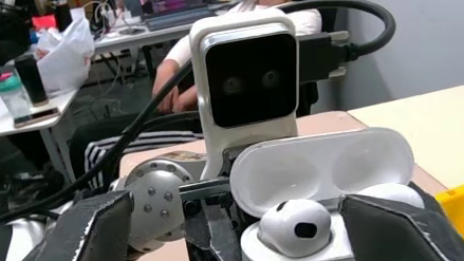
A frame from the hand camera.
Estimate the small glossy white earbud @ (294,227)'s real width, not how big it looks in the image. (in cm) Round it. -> I'd put it at 2 cm.
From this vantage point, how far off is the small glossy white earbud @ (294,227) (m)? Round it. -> About 0.12 m.
